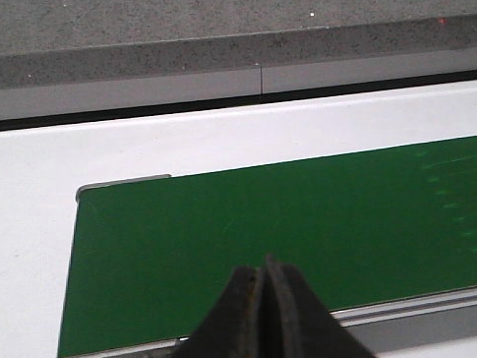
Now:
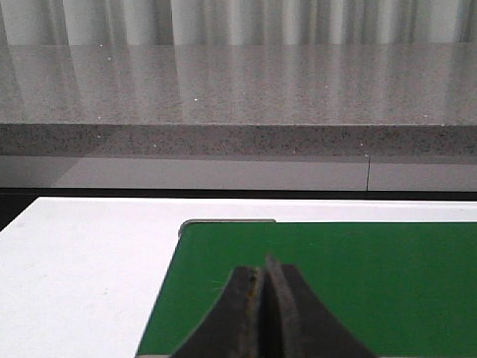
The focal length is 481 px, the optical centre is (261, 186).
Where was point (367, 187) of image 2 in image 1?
[260, 91]
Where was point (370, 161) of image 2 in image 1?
[260, 67]
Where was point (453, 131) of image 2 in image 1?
[338, 32]
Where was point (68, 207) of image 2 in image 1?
out of view
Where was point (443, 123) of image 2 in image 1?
[327, 25]
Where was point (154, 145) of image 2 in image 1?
[29, 75]
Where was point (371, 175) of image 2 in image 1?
[262, 79]
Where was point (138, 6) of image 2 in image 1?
out of view
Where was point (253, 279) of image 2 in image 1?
on the gripper
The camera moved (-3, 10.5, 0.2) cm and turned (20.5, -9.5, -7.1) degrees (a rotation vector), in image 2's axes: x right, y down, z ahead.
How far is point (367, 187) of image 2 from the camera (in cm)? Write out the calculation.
Same point in image 1: (260, 91)
Lens distortion: small
Corrected for the turn = (260, 91) rotated by (-20.5, 9.5, 7.1) degrees = (342, 271)
Parallax in y = 271 - 187 = 84 px
Pixels from centre = 271 - 186 = 85 px
Depth = (focal length * move down - pixels from centre * move ahead) / parallax = (481 * 10.5 - 85 * 0.2) / 84 = (5050.5 - 17) / 84 = 5033.5 / 84 = 59.9 cm
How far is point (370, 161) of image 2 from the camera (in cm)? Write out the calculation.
Same point in image 1: (260, 67)
Lens distortion: small
Corrected for the turn = (260, 67) rotated by (-20.5, 9.5, 7.1) degrees = (344, 247)
Parallax in y = 247 - 161 = 86 px
Pixels from centre = 247 - 186 = 61 px
Depth = (focal length * move down - pixels from centre * move ahead) / parallax = (481 * 10.5 - 61 * 0.2) / 86 = (5050.5 - 12.2) / 86 = 5038.3 / 86 = 58.6 cm
